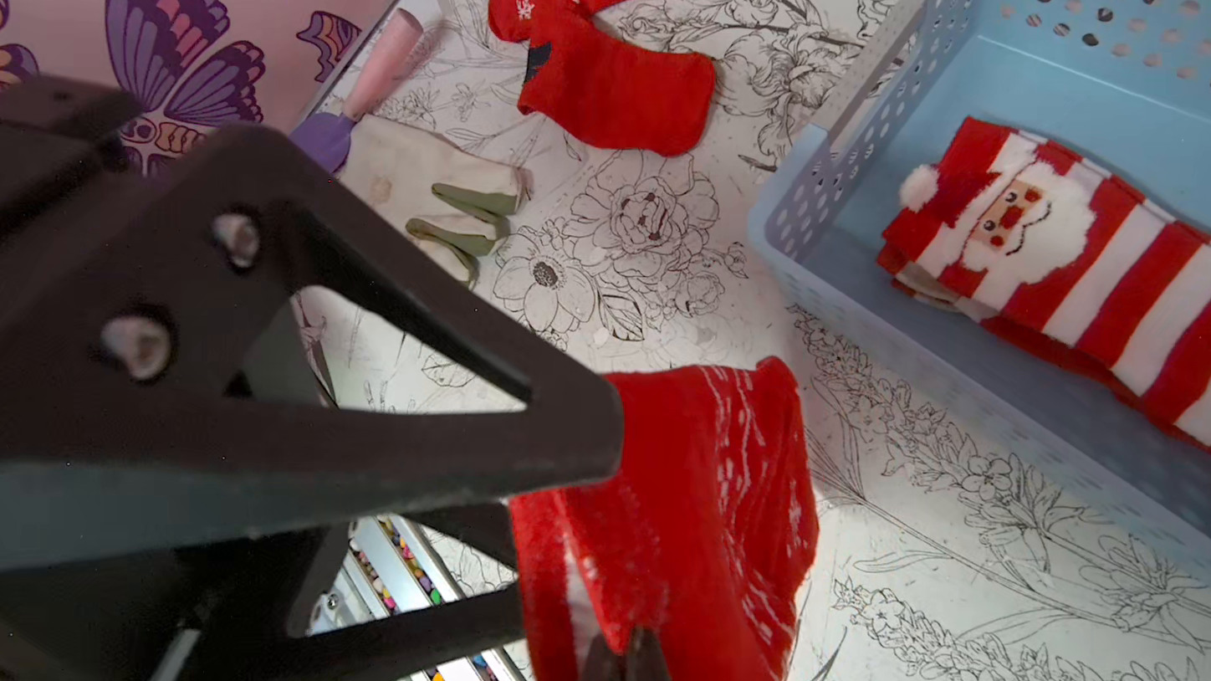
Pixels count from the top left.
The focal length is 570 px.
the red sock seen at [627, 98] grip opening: 3.1 inches
